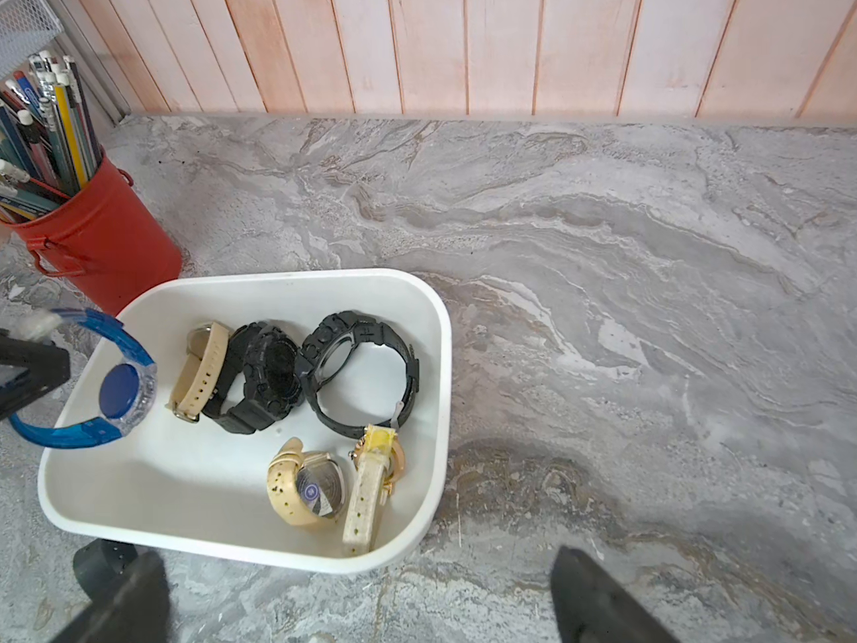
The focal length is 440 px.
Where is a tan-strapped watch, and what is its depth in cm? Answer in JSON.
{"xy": [208, 338], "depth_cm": 35.0}
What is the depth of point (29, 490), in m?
0.35
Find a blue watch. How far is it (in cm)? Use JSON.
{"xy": [128, 388], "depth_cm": 25.5}
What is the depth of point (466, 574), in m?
0.24
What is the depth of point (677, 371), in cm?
27.3
